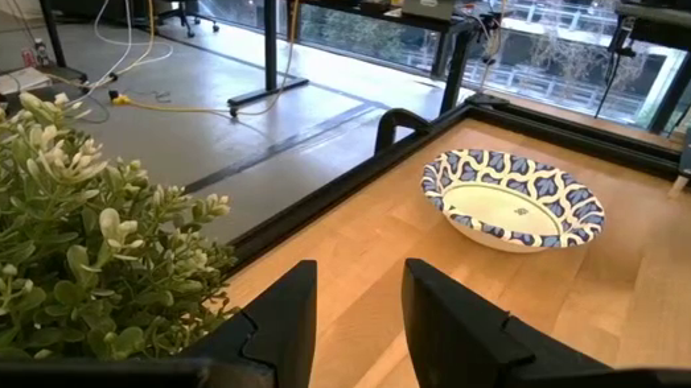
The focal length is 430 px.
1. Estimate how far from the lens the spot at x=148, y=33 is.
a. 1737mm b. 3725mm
b
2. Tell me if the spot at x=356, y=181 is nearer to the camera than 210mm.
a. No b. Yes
a
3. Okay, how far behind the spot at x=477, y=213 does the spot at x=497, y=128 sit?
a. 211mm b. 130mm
a
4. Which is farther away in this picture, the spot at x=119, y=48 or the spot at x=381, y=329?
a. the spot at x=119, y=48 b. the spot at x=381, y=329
a
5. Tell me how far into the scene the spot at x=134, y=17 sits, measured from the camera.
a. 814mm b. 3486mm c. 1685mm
b
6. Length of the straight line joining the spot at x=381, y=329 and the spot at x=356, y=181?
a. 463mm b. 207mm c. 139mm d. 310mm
b
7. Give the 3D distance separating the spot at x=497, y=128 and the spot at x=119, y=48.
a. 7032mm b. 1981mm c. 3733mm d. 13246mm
c
